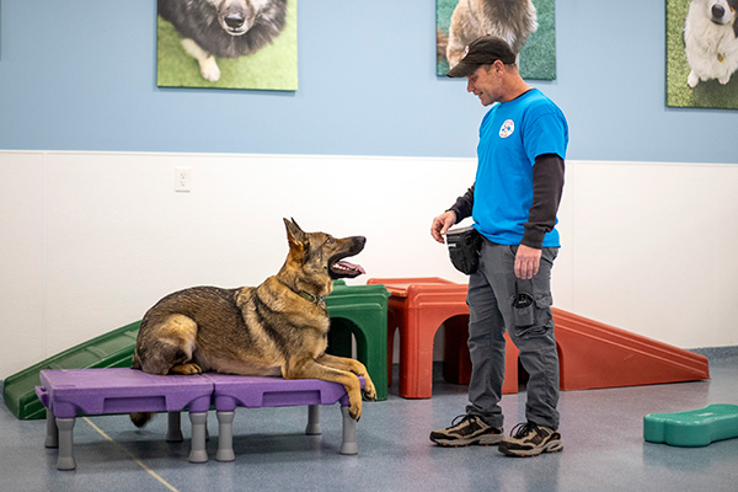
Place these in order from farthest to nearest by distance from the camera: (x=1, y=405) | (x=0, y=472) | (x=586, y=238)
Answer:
1. (x=586, y=238)
2. (x=1, y=405)
3. (x=0, y=472)

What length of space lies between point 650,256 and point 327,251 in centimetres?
317

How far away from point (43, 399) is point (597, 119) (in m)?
3.92

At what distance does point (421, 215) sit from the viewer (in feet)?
17.1

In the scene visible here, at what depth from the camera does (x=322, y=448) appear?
3342 millimetres

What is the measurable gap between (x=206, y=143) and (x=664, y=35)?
3193 mm

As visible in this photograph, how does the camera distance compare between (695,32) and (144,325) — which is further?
(695,32)

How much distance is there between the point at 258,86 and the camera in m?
4.91

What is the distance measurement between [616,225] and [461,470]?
10.2ft

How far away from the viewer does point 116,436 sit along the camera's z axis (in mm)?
3537

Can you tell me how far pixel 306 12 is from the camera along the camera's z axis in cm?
500

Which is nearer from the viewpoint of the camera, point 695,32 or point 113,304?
point 113,304

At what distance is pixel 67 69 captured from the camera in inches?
182

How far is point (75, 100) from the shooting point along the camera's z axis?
4.64 meters

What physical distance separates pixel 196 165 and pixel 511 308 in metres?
2.40

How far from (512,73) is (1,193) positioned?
286 centimetres

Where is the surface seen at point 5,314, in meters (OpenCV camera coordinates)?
(-1.96, 0.37, 4.53)

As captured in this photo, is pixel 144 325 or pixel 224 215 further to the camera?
pixel 224 215

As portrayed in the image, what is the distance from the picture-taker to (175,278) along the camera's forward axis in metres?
4.79

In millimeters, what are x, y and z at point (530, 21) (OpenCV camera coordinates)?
(1033, -1434, 5367)

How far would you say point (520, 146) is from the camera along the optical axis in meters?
3.11

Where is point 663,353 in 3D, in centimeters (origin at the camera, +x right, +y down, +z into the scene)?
(176, 64, 501)

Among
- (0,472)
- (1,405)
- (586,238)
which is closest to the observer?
(0,472)
